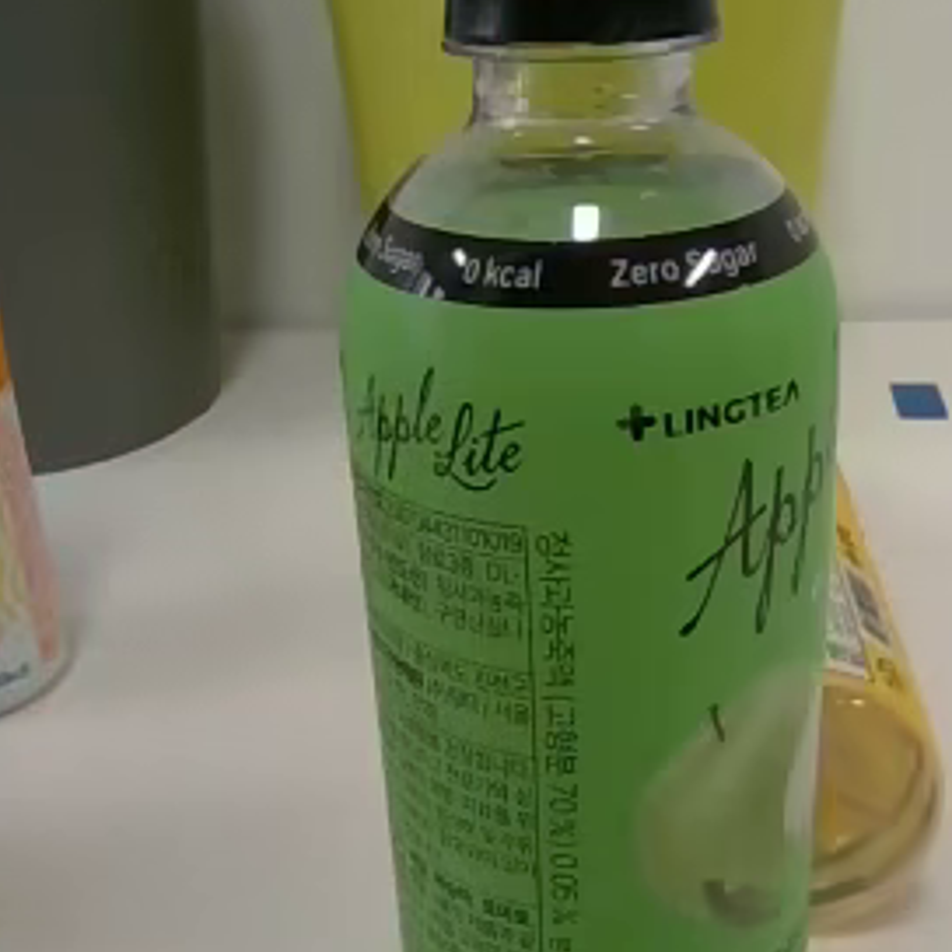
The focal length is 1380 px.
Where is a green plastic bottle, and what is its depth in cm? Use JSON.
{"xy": [589, 393], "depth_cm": 14.9}
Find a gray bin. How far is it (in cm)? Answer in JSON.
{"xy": [29, 19], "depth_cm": 45.1}
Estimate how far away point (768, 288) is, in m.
0.152
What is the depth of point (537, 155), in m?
0.155
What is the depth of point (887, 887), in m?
0.282
